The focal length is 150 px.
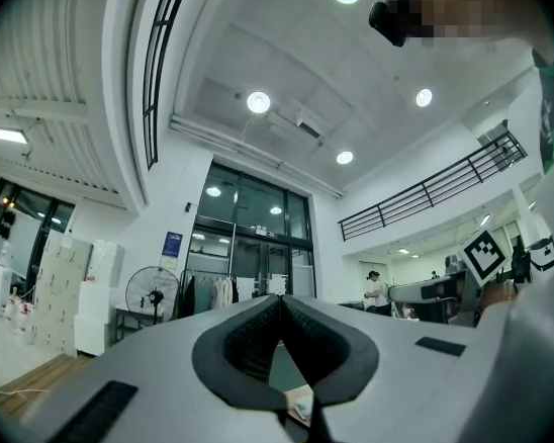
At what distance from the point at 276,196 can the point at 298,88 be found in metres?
3.517

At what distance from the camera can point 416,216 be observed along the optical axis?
379.9cm

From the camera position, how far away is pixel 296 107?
3.640m

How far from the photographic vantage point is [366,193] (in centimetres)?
564.7

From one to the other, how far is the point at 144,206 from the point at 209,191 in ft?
5.739

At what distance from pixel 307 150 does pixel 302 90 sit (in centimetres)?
217.7

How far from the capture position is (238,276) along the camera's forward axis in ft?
11.679

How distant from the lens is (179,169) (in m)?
3.278

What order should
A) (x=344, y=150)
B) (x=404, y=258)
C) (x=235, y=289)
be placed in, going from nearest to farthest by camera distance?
1. (x=235, y=289)
2. (x=344, y=150)
3. (x=404, y=258)

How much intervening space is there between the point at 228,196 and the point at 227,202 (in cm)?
21.2

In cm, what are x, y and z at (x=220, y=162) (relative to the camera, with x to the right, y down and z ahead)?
(-172.6, -182.4, 438.5)

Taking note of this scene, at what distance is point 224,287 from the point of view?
105.48 inches

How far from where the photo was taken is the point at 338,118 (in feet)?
14.119

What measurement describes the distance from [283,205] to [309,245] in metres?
1.686

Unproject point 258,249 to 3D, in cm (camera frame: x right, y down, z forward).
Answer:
(-51.6, 76.8, 414.4)

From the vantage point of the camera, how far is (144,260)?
2.237m

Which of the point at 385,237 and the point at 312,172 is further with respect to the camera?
the point at 312,172

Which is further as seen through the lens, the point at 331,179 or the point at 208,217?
the point at 331,179

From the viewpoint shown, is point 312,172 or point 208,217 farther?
point 312,172

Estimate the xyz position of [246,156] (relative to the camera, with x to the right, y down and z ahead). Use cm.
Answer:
(-98.4, -208.4, 461.1)

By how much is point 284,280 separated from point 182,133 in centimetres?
510.8

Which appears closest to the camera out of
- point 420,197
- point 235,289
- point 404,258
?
point 235,289

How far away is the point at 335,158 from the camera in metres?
5.687
